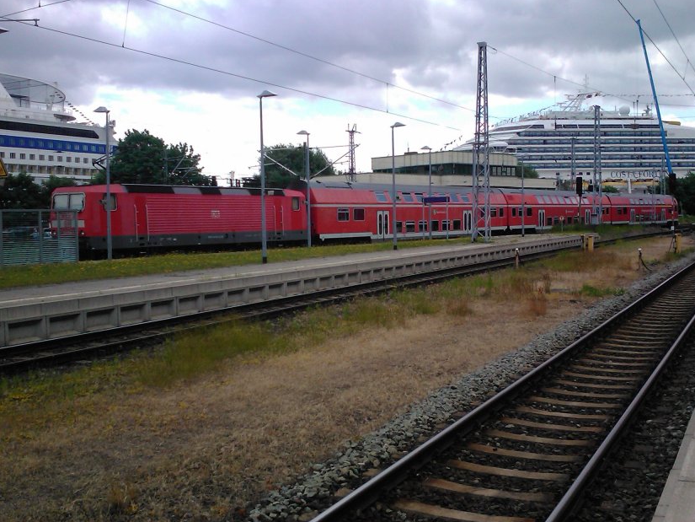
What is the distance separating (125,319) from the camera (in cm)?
1687

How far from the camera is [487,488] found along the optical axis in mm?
6510

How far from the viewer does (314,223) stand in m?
42.2

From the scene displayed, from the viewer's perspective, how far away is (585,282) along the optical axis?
86.9 feet

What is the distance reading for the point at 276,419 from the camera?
8.86m

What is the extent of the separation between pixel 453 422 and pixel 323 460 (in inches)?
75.1

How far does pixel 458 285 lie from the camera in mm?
24763

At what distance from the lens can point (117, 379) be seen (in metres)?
11.5

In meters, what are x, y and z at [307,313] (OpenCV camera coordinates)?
(-1.07, 1.41, 18.60)

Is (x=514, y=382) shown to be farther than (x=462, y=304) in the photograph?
No

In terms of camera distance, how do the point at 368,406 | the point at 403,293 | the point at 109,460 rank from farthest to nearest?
the point at 403,293, the point at 368,406, the point at 109,460

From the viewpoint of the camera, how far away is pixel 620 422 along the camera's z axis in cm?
797

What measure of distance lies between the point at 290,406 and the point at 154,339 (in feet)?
19.2

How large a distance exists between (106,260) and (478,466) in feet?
82.9

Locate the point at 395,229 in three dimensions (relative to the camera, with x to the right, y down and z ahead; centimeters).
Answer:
(275, -178, 3957)

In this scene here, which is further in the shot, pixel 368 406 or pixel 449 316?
pixel 449 316

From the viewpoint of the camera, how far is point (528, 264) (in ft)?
111

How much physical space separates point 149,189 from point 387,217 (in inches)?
730

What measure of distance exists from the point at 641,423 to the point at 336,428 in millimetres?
3758

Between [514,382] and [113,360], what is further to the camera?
[113,360]

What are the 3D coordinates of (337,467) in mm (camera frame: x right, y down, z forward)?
(-102, 2095, 6996)

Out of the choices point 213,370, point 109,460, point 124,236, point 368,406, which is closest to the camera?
point 109,460

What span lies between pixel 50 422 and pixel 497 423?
18.7 ft
